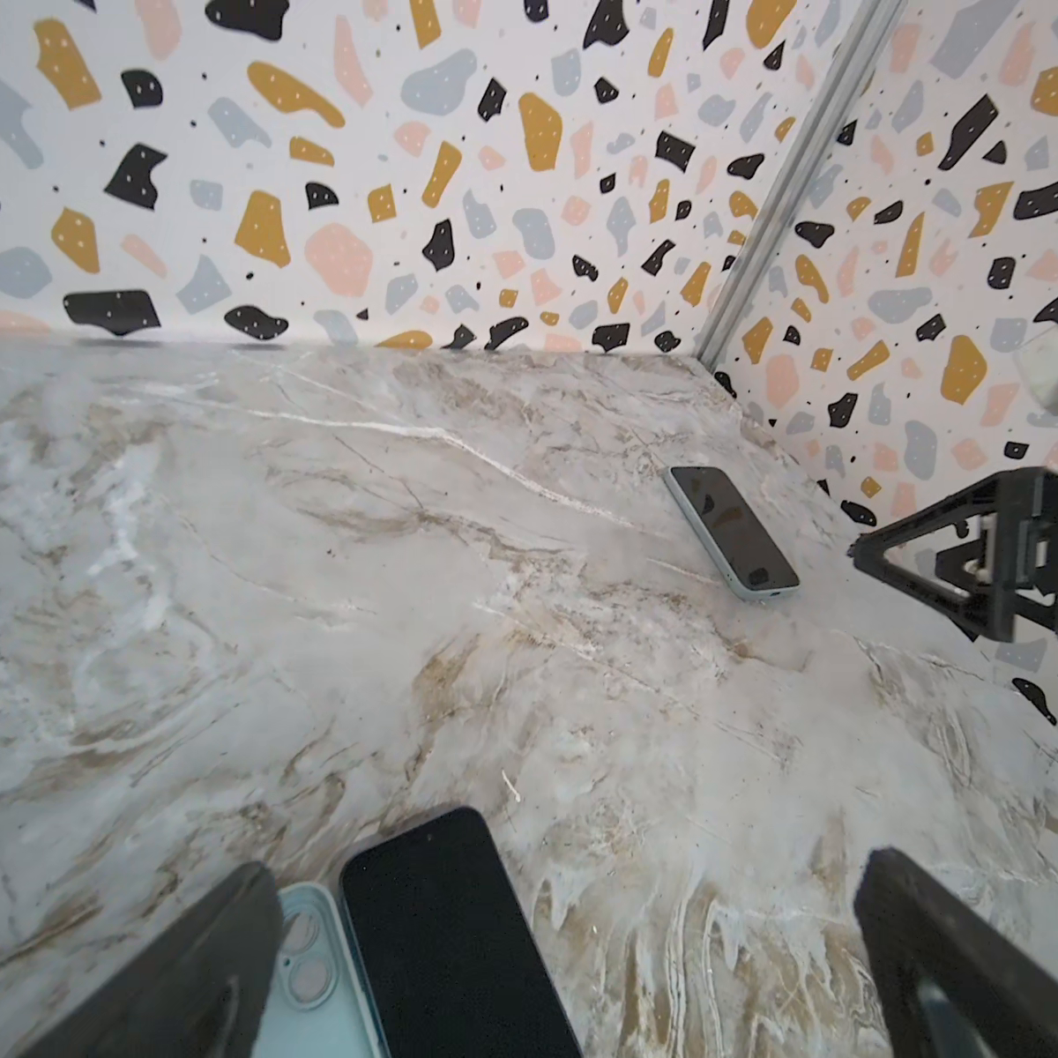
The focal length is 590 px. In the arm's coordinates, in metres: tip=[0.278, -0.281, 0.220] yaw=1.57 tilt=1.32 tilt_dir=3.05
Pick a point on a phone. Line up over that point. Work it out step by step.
Phone: pixel (456, 935)
Spot straight below the gripper: below the picture
Offset right in the picture ≈ 0.018 m
Offset up in the picture ≈ 0.056 m
Picture right, in the arm's axes = (cos(yaw), sin(yaw)) = (cos(1.57), sin(1.57)) = (0.001, 1.000)
Picture up, in the arm's axes = (-sin(yaw), cos(yaw)) = (-1.000, 0.001)
Move = offset right × picture right + offset up × picture up = 0.018 × (0.001, 1.000) + 0.056 × (-1.000, 0.001) = (-0.056, 0.018) m
Target = tip + move = (0.278, -0.281) + (-0.056, 0.018) = (0.222, -0.263) m
Distance to move = √((-0.056)² + 0.018²) = 0.059 m
Lined up already (within 0.02 m)? 0.059 ≥ 0.02, so no
